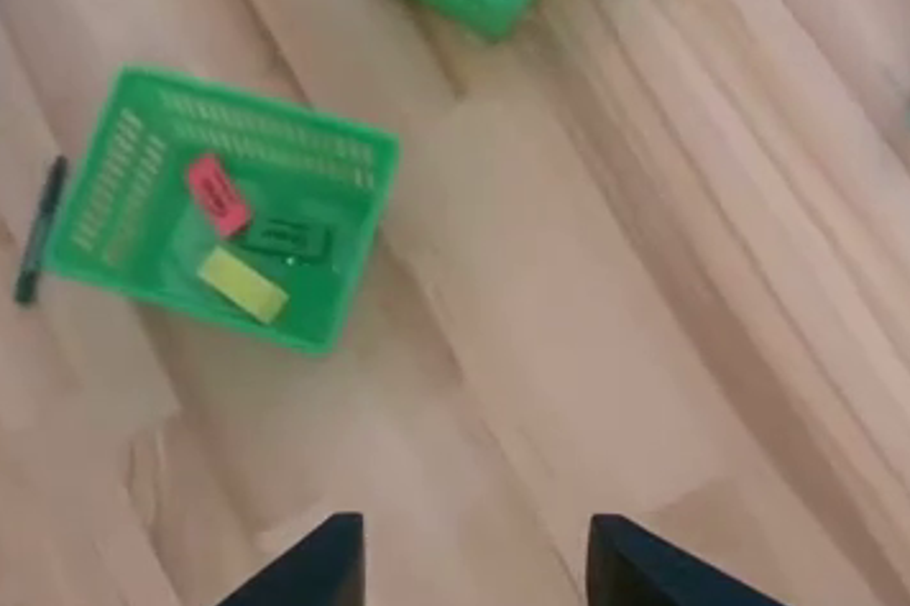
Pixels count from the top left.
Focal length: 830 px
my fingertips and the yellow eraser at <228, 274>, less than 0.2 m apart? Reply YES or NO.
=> NO
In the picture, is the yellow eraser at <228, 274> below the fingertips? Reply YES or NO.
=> NO.
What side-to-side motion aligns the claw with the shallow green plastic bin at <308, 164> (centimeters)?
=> About 6.2 cm left.
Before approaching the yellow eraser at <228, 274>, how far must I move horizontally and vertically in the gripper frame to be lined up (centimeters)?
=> To line the gripper up with the yellow eraser at <228, 274> in its own frame, it should move 10.5 cm left and 3.6 cm down.
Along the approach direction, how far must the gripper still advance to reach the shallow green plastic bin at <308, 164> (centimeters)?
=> The shallow green plastic bin at <308, 164> is 36.2 cm ahead.
